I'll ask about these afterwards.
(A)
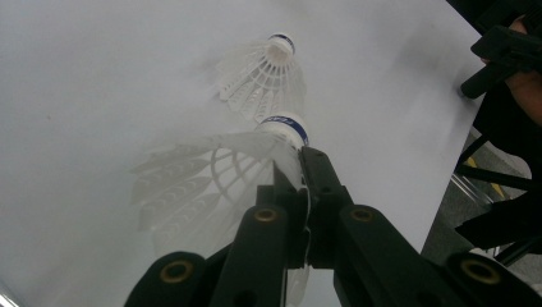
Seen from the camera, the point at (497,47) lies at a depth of eight inches.
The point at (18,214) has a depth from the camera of six inches.
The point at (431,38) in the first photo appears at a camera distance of fourteen inches.
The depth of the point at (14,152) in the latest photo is six inches.
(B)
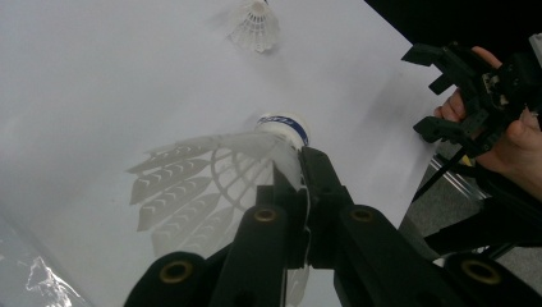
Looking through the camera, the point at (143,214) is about ten inches away.
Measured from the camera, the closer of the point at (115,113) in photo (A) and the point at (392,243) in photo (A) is the point at (392,243) in photo (A).
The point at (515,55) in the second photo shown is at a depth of eleven inches.
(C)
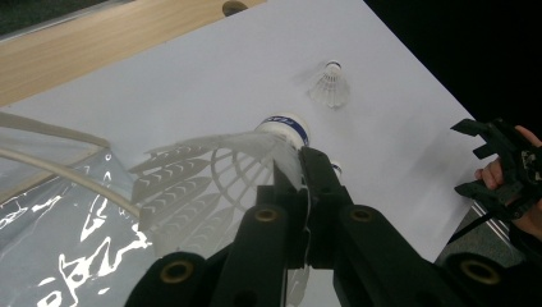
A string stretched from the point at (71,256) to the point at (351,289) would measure thirteen inches.
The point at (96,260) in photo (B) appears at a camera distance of nine inches.
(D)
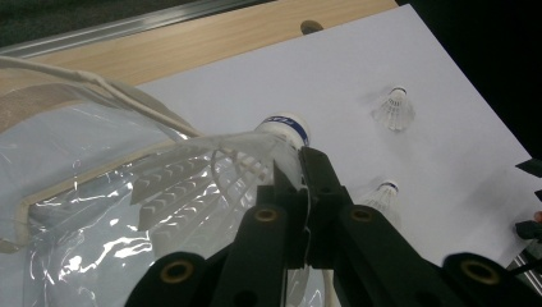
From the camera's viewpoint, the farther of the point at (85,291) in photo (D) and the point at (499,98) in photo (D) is the point at (499,98) in photo (D).
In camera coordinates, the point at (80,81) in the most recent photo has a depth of seven inches.
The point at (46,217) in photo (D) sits twelve inches from the camera.
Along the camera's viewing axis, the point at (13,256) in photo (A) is five inches out.
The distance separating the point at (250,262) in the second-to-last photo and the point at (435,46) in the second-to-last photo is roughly twenty-seven inches.
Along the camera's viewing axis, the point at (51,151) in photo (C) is twelve inches out.
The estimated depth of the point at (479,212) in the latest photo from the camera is eighteen inches.
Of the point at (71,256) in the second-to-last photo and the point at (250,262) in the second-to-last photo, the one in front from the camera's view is the point at (250,262) in the second-to-last photo.
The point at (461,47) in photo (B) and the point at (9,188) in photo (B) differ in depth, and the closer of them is the point at (9,188) in photo (B).
